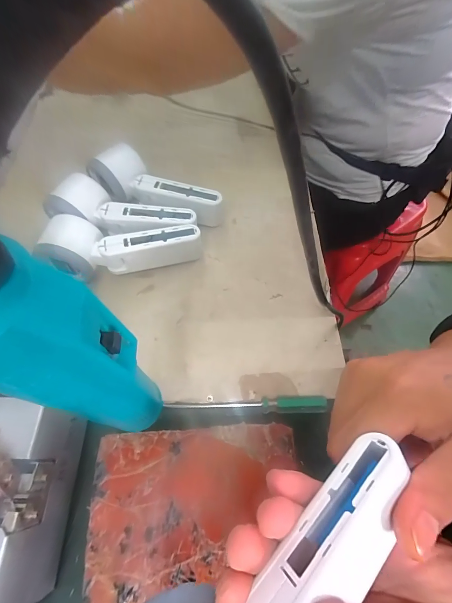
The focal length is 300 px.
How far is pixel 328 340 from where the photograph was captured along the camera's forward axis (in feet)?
0.984

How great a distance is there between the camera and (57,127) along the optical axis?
469mm

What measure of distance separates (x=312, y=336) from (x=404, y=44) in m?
0.370

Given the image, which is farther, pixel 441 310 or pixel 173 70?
pixel 441 310

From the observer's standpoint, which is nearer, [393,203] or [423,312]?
[393,203]

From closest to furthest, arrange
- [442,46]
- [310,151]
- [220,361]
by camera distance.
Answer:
[220,361], [442,46], [310,151]

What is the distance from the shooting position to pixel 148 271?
0.337m

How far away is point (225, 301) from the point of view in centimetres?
31.7

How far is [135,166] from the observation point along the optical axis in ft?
1.151

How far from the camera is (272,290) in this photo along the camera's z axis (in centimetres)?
32.4

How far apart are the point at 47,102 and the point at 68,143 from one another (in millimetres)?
67

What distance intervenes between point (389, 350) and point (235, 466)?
1019mm

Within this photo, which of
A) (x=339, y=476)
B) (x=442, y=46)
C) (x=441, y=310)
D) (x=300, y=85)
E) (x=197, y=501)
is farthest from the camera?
(x=441, y=310)

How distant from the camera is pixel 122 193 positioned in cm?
35.6

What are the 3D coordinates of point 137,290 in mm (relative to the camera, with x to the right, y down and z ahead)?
(-95, -12, 328)

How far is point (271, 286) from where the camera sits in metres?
0.327

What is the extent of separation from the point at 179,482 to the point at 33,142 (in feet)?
1.781

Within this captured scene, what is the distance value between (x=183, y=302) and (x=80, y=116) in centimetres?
35.5

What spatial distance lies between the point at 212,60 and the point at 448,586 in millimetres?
452

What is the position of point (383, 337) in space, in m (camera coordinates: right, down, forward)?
(0.551, 0.127, 1.059)

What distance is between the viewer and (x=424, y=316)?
1063mm

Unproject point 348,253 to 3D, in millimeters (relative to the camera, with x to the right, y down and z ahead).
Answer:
(289, -112, 714)

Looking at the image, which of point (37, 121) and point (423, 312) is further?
point (423, 312)
